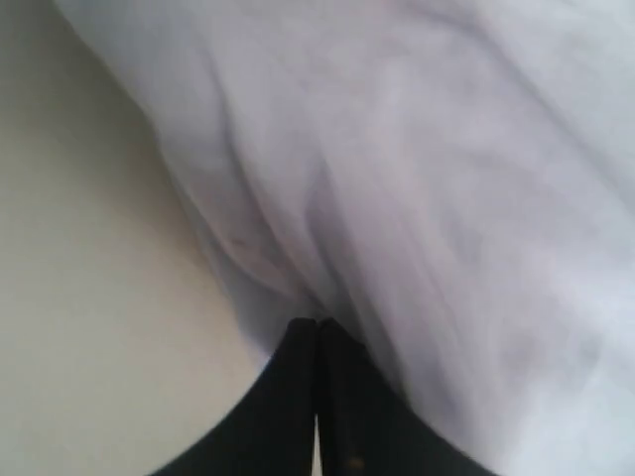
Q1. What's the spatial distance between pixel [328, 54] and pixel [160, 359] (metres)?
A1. 0.102m

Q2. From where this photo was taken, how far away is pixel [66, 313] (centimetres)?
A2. I'd estimate 15.2cm.

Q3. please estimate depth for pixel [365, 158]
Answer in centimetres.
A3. Around 11.7cm.

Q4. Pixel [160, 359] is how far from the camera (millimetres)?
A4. Close to 150mm.

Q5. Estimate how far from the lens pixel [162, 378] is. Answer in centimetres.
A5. Approximately 14.9cm.

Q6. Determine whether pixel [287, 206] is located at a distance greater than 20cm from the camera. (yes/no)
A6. no

